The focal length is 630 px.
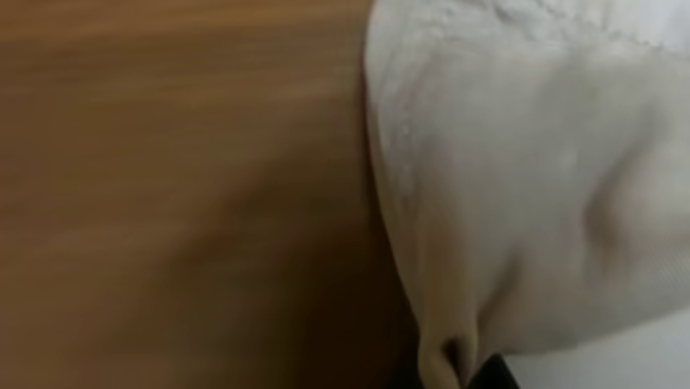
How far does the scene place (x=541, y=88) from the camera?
0.351 feet

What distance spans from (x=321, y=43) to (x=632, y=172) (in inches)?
2.35

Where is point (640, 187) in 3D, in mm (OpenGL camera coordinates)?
(50, 1, -101)

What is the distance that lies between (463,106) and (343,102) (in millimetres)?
21

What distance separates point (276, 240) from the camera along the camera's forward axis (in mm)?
112

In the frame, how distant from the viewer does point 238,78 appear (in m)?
0.118

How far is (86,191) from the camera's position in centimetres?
11.9

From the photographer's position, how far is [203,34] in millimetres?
120

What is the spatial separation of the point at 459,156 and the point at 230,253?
42 millimetres

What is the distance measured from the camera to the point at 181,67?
12.0cm

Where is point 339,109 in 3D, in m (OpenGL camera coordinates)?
(-0.001, 0.015, -0.113)

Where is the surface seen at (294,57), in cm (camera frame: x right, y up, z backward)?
(-0.9, 2.5, -11.6)

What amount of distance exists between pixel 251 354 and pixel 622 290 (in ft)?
0.203

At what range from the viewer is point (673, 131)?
102 mm

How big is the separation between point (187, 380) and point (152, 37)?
61 mm

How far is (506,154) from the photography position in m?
0.106

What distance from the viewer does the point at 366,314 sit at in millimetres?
108

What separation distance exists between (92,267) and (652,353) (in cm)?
9.5
